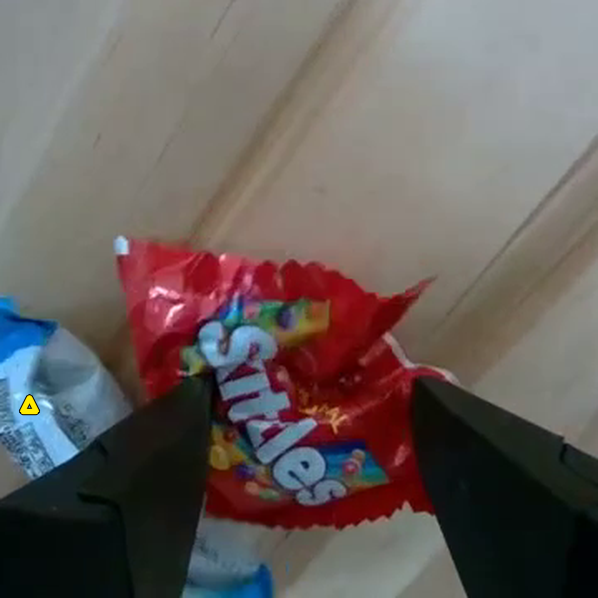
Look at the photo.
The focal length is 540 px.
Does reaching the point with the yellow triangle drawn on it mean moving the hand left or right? Left
